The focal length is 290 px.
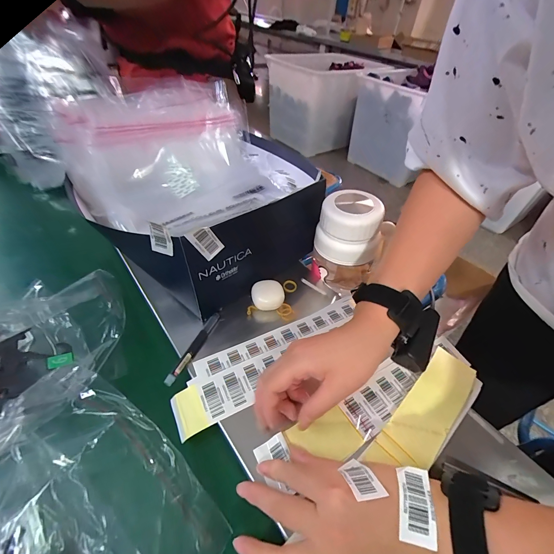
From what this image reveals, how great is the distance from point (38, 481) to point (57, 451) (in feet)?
0.082

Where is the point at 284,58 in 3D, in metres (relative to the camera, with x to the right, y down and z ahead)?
(0.048, -1.407, 1.860)

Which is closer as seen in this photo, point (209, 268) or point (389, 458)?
point (389, 458)

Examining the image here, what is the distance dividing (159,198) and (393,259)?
0.365 metres

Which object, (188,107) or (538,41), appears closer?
(538,41)

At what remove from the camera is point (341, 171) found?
2.208m

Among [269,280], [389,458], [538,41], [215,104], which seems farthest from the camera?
[215,104]

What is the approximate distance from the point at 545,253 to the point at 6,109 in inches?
35.00

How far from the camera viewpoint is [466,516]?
0.203 metres

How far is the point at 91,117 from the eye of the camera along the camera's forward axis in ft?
1.331

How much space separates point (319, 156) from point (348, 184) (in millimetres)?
361

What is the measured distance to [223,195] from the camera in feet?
1.697

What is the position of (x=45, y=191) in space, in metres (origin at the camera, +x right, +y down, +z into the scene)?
(-0.482, -0.179, 0.604)

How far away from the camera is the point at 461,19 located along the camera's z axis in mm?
230

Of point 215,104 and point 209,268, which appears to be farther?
point 215,104

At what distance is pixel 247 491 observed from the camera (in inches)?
10.16

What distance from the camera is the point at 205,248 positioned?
335 millimetres

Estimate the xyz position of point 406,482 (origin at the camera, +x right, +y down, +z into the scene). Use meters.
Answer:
(0.103, 0.163, 0.229)

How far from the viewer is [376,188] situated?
2.131 m

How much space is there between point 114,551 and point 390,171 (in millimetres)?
2352

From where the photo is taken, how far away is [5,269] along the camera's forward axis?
46.1 cm

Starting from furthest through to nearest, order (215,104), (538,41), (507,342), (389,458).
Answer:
(215,104)
(507,342)
(389,458)
(538,41)

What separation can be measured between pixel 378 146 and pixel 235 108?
1.807 m
